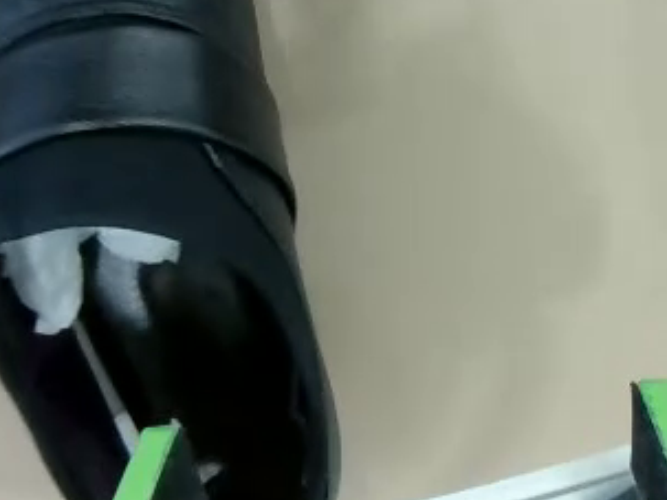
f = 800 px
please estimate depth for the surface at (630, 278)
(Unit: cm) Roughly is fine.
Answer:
about 26 cm
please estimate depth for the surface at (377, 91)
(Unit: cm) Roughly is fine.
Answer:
about 23 cm
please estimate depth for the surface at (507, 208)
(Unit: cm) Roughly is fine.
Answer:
about 25 cm
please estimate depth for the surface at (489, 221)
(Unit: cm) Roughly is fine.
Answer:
about 25 cm
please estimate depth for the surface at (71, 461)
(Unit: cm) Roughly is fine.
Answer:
about 17 cm
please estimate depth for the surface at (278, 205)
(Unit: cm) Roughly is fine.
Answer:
about 16 cm
